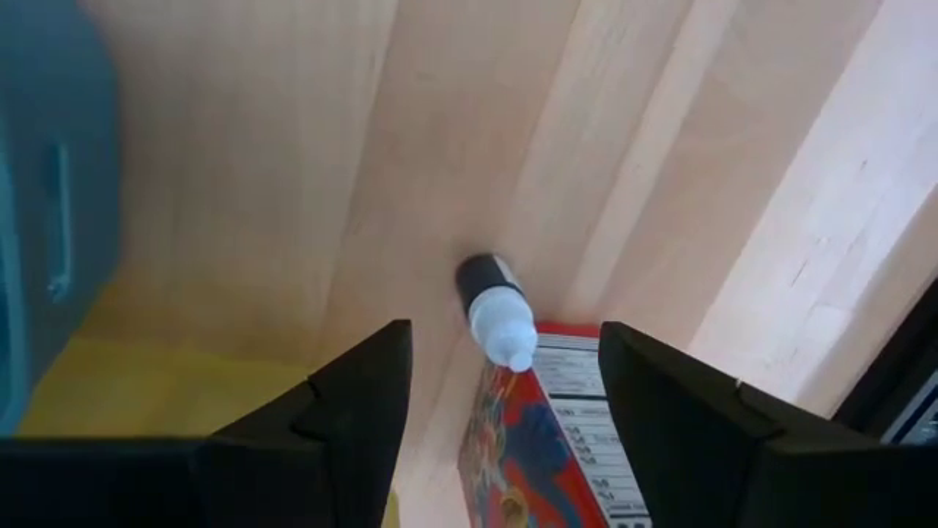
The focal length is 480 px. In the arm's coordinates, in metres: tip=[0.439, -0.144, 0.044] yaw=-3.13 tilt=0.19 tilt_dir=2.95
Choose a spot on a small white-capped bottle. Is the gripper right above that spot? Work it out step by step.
Small white-capped bottle: pixel (493, 302)
Going straight down, the gripper lands at: (488, 295)
Error right in the image ≈ 0.001 m
Error up in the image ≈ -0.001 m
Image right, in the arm's axes = (cos(yaw), sin(yaw)) = (cos(-3.13), sin(-3.13)) = (-1.000, -0.012)
Image up, in the arm's axes = (-sin(yaw), cos(yaw)) = (0.012, -1.000)
Move = error right * image right + error up * image up = 0.001 * (-1.000, -0.012) + (-0.001) * (0.012, -1.000) = (-0.001, 0.001) m
Target = tip + move = (0.439, -0.144) + (-0.001, 0.001) = (0.438, -0.143) m
Distance to move = sqrt((-0.001)^2 + 0.001^2) = 0.001 m
Lined up (within 0.02 m)? 0.001 < 0.02, so yes
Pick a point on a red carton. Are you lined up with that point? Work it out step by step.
Red carton: pixel (535, 430)
Going straight down, the gripper lands at: (488, 295)
Error right in the image ≈ 0.011 m
Error up in the image ≈ -0.033 m
Image right, in the arm's axes = (cos(yaw), sin(yaw)) = (cos(-3.13), sin(-3.13)) = (-1.000, -0.012)
Image up, in the arm's axes = (-sin(yaw), cos(yaw)) = (0.012, -1.000)
Move = error right * image right + error up * image up = 0.011 * (-1.000, -0.012) + (-0.033) * (0.012, -1.000) = (-0.011, 0.033) m
Target = tip + move = (0.439, -0.144) + (-0.011, 0.033) = (0.428, -0.111) m
Distance to move = sqrt((-0.011)^2 + 0.033^2) = 0.035 m
Lined up (within 0.02 m)? 0.035 >= 0.02, so no
